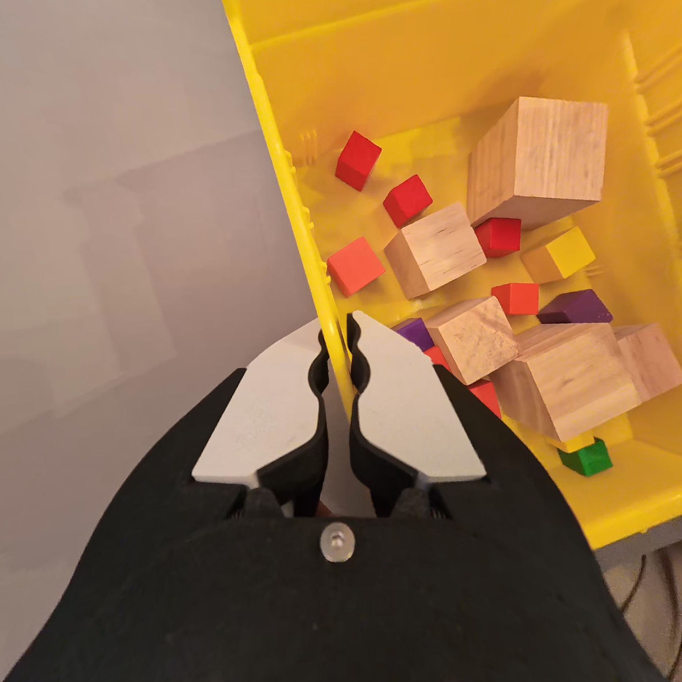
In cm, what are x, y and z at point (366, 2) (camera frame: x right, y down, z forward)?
(1.0, -13.6, 11.6)

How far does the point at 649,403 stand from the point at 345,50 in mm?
278

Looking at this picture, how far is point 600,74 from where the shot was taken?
168 mm

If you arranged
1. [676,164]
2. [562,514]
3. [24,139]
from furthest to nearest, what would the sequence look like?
1. [24,139]
2. [676,164]
3. [562,514]

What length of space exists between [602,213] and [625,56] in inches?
3.09

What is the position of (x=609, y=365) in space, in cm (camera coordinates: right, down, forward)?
(14.9, 1.3, 16.3)

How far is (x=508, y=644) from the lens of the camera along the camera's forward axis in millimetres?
39

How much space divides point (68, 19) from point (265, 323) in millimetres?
228

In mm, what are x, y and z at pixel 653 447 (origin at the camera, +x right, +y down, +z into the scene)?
(213, 72, 200)

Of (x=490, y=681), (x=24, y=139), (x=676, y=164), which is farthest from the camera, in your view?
(x=24, y=139)

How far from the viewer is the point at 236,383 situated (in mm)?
87

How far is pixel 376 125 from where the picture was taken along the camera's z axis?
7.06 inches

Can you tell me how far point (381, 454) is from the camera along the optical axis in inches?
2.65

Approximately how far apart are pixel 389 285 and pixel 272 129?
0.381 ft

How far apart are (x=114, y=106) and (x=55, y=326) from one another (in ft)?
0.487

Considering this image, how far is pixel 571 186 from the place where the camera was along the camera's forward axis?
0.509 feet

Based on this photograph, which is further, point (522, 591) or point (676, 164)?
point (676, 164)

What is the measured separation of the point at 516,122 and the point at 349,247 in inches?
4.18

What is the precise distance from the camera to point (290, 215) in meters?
0.101

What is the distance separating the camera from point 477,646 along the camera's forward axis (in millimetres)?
39

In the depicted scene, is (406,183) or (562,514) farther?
(406,183)

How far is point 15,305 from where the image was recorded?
18.9 centimetres
